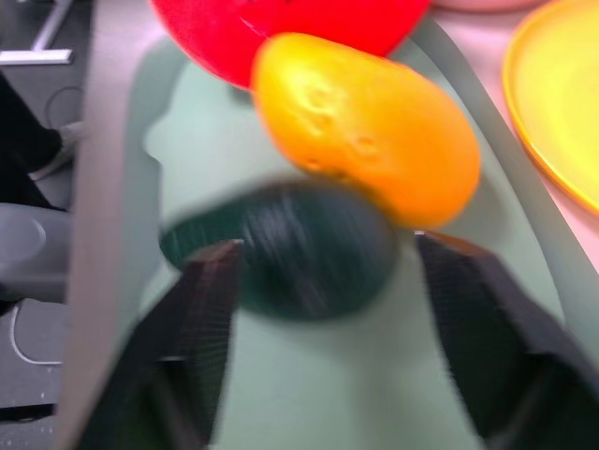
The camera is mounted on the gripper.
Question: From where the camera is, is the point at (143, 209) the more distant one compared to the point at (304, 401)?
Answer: yes

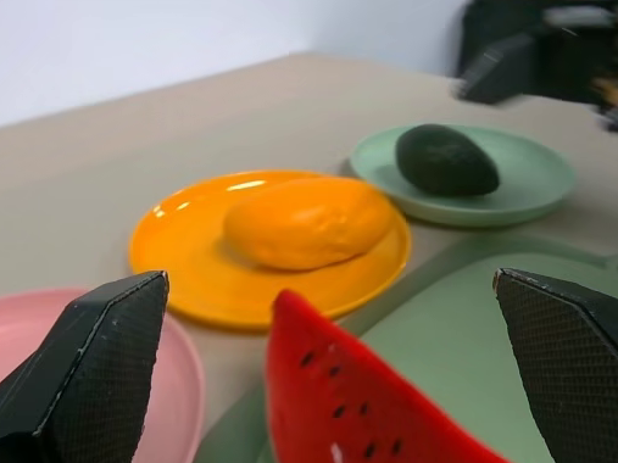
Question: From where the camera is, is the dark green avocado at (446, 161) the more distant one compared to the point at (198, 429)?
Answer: yes

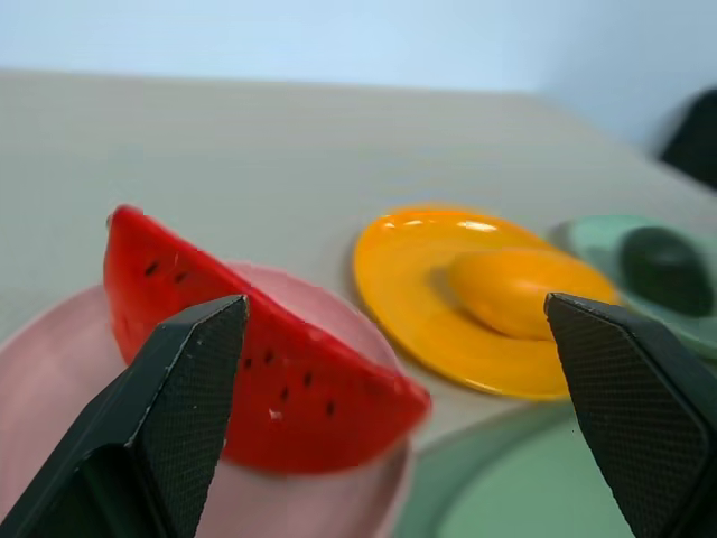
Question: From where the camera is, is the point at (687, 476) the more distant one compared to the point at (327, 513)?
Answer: no

